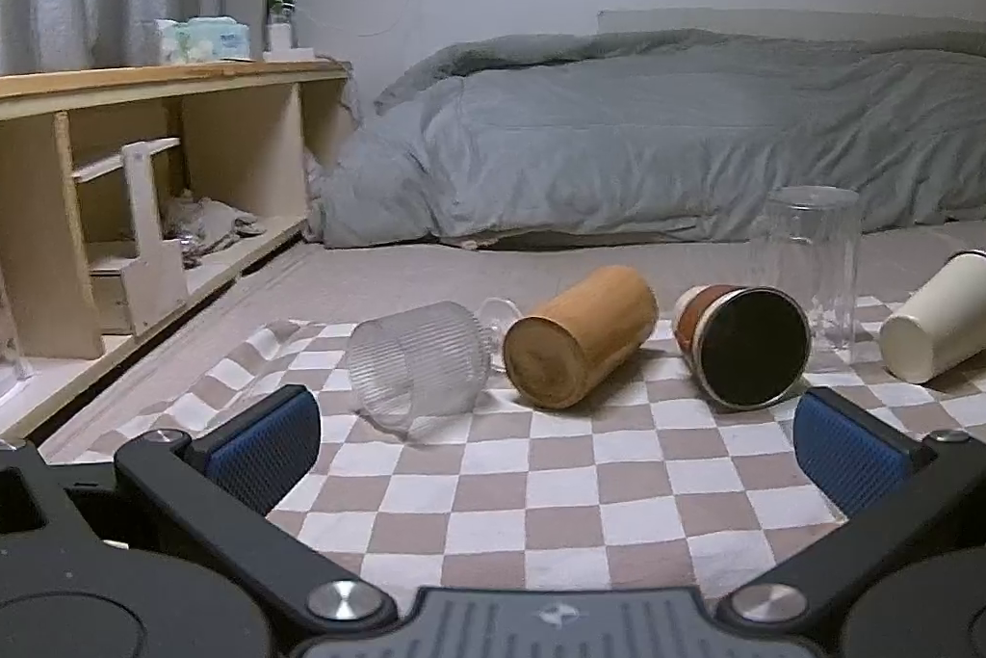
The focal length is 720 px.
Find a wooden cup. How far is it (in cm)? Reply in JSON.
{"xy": [579, 336], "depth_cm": 47.4}
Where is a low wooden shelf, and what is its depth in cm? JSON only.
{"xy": [76, 91], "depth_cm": 58.6}
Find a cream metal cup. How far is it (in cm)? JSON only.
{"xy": [949, 315], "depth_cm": 46.5}
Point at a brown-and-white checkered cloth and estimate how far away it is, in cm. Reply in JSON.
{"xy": [558, 474], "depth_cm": 40.5}
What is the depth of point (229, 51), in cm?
114.7
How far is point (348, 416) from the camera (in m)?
0.48
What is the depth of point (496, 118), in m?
1.27
